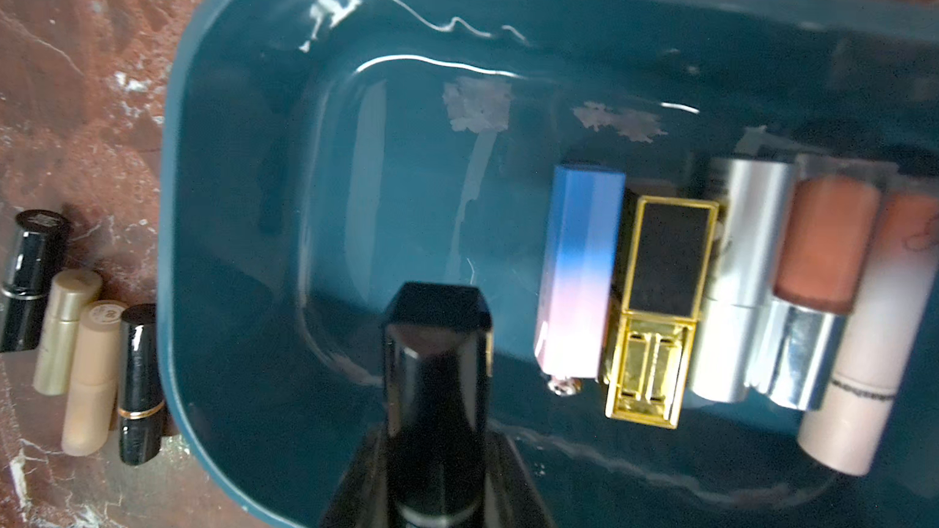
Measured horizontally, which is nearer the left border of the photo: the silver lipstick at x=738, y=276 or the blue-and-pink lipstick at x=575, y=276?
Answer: the blue-and-pink lipstick
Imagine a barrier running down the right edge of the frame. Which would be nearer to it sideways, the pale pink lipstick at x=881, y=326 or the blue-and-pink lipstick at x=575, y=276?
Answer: the pale pink lipstick
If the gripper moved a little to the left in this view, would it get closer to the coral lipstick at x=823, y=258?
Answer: no
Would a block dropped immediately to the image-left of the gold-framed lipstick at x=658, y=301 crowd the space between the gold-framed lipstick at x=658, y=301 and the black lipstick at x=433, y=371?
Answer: yes
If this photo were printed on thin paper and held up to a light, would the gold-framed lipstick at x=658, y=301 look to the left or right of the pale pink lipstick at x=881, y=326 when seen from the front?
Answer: left
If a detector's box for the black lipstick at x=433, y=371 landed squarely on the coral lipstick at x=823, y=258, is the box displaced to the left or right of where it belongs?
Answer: right
